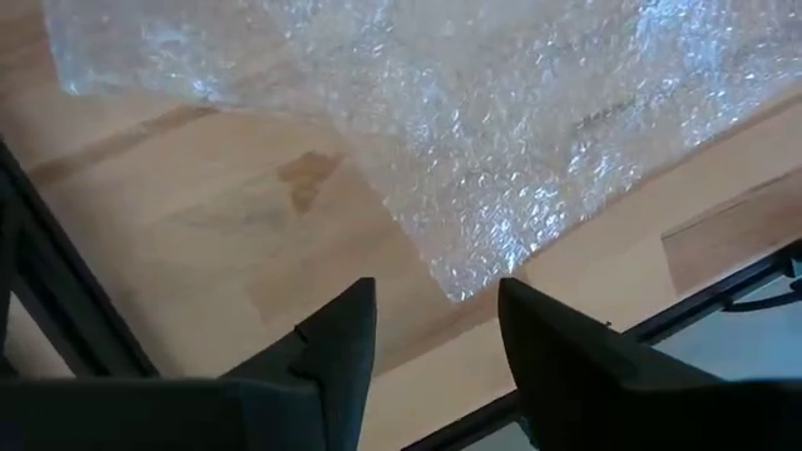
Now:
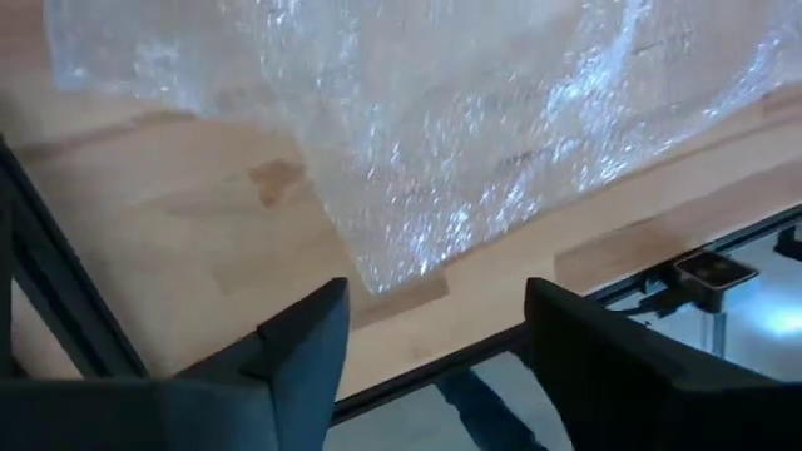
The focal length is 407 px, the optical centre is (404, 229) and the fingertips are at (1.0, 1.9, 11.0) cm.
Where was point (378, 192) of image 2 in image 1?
[443, 174]
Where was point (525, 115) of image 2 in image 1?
[610, 50]
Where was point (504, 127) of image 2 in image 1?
[585, 69]
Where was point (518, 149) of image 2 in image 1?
[606, 96]
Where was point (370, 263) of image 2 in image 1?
[446, 265]
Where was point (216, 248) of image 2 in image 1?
[249, 264]
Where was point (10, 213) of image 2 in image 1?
[16, 234]
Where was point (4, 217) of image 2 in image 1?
[6, 237]
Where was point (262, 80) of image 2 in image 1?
[289, 59]
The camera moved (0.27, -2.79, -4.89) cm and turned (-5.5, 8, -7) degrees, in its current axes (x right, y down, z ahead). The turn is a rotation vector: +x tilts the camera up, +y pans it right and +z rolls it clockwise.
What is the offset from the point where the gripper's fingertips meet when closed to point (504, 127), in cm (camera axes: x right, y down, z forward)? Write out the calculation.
Same point in image 1: (585, 69)
Lens distortion: small
With the camera's turn undone = (585, 69) rotated by (5.5, -8, 7) degrees = (546, 52)
Shift in y = 52 − 127 = -75 px
Pixels from centre = 52 − 229 = -177 px
Depth = (focal length × move down − pixels from centre × move ahead) ÷ shift = (407 × (-2.79) − (-177) × (-4.89)) ÷ (-75) = (-1135.53 − 865.53) ÷ (-75) = -2001.06 ÷ (-75) = 26.7 cm
Right of the camera = (x − centre x) × depth ÷ focal length = (504 − 404) × 26.7 ÷ 407 = 6.6 cm
Down from the camera = (y − centre y) × depth ÷ focal length = (127 − 229) × 26.7 ÷ 407 = -6.7 cm
Offset = (right, down, depth) − fingertips = (6.6, -6.7, 26.7) − (1.0, 1.9, 11.0) = (5.6, -8.6, 15.7) cm
If I closed now, would that point be between the fingertips? no
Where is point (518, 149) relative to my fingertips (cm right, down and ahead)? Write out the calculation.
Same point in image 1: (606, 96)
Lens distortion: small
With the camera's turn undone = (606, 96) rotated by (5.5, -8, 7) degrees = (561, 83)
Shift in y = 83 − 149 = -66 px
Pixels from centre = 83 − 229 = -146 px
Depth = (focal length × move down − pixels from centre × move ahead) ÷ shift = (407 × (-2.79) − (-146) × (-4.89)) ÷ (-66) = (-1135.53 − 713.94) ÷ (-66) = -1849.47 ÷ (-66) = 28.0 cm
Right of the camera = (x − centre x) × depth ÷ focal length = (518 − 404) × 28.0 ÷ 407 = 7.8 cm
Down from the camera = (y − centre y) × depth ÷ focal length = (149 − 229) × 28.0 ÷ 407 = -5.5 cm
Offset = (right, down, depth) − fingertips = (7.8, -5.5, 28.0) − (1.0, 1.9, 11.0) = (6.8, -7.4, 17.0) cm
If I closed now, would that point be between the fingertips? no
